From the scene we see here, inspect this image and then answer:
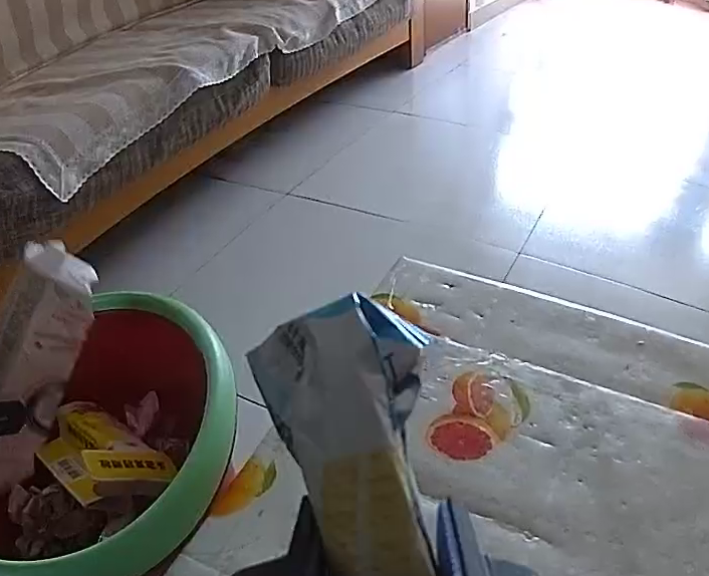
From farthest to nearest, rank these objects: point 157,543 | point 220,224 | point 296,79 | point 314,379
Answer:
1. point 296,79
2. point 220,224
3. point 157,543
4. point 314,379

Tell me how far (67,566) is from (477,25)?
3.00m

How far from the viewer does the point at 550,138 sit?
173.5cm

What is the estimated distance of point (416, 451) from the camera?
0.36 m

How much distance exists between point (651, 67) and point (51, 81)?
231.7 centimetres

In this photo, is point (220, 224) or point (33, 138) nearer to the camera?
point (33, 138)

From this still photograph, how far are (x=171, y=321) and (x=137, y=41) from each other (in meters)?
1.30

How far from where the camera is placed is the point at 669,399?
14.94 inches

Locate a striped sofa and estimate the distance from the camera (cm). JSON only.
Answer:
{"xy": [138, 52], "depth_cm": 133.3}

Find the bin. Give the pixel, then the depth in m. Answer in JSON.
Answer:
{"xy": [188, 514], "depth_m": 0.316}

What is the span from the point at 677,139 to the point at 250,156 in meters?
1.33

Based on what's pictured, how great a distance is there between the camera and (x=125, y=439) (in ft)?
1.37

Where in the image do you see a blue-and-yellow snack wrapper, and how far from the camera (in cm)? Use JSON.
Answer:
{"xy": [359, 434], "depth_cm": 11.7}

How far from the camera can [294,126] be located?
1.84 metres

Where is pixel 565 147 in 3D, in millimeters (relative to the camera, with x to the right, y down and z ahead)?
(606, -421, 1694)

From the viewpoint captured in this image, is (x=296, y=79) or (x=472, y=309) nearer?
(x=472, y=309)

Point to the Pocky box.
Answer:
(37, 333)

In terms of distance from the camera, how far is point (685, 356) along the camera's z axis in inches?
16.12

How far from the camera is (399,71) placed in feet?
7.28

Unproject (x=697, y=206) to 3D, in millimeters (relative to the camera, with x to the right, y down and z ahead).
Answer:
(893, -237, 1439)

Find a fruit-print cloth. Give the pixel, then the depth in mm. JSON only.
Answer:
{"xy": [690, 514], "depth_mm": 307}

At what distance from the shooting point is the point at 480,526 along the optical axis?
31.7 cm
